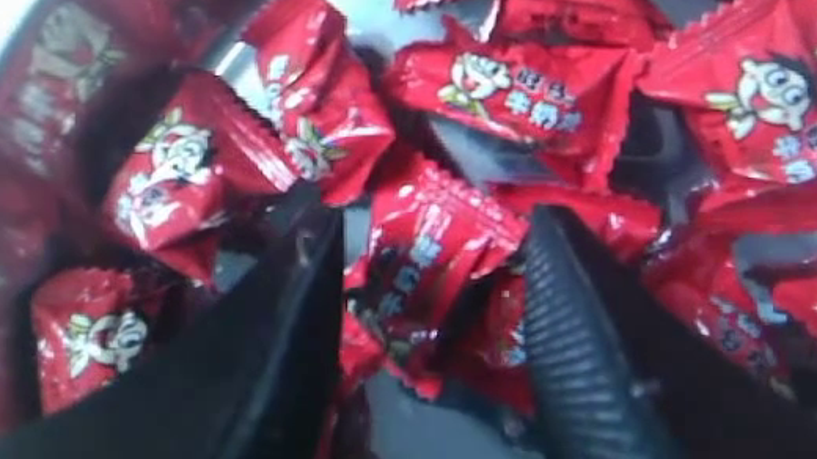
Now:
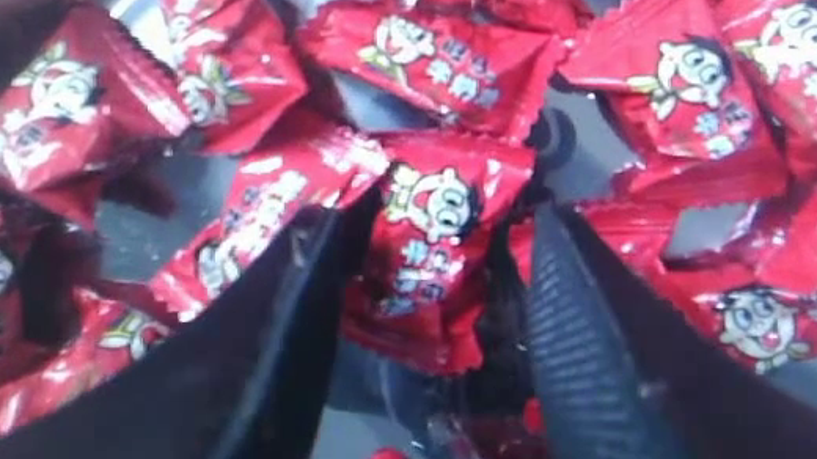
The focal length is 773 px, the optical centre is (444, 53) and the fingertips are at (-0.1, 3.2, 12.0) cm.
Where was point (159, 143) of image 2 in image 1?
[271, 200]
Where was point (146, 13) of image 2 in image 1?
[247, 71]
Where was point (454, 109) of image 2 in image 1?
[538, 137]
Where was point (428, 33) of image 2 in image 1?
[501, 66]
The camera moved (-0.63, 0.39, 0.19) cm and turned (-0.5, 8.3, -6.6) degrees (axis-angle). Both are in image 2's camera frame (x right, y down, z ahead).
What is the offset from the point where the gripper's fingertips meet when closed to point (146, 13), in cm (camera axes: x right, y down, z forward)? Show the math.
In image 1: (247, 71)
Lens distortion: small, but there's too little parallax to triangulate reliably
Depth ≈ 14.5 cm
Right of the camera = (x - centre x) * depth / focal length = (146 - 444) * 14.5 / 773 = -5.6 cm
Down from the camera = (y - centre y) * depth / focal length = (13 - 53) * 14.5 / 773 = -0.8 cm
Offset = (right, down, depth) - fingertips = (-5.6, -0.8, 14.5) - (-0.1, 3.2, 12.0) = (-5.5, -4.0, 2.5) cm
If I closed now, would that point be between the fingertips? no
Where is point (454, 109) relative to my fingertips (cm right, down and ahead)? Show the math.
In image 1: (538, 137)
Lens distortion: small
With the camera's turn undone = (538, 137) rotated by (0.5, -8.3, 6.6) degrees = (416, 133)
Disparity in x = 416 - 454 = -38 px
Pixels from centre = 416 - 444 = -28 px
Depth = (focal length * move right - pixels from centre * move ahead) / disparity = (773 * (-0.63) - (-28) * 0.19) / (-38) = (-486.99 - (-5.32)) / (-38) = -481.67 / (-38) = 12.7 cm
Right of the camera = (x - centre x) * depth / focal length = (454 - 444) * 12.7 / 773 = 0.2 cm
Down from the camera = (y - centre y) * depth / focal length = (109 - 53) * 12.7 / 773 = 0.9 cm
Offset = (right, down, depth) - fingertips = (0.2, 0.9, 12.7) - (-0.1, 3.2, 12.0) = (0.3, -2.3, 0.7) cm
If I closed now, would that point be between the fingertips? no
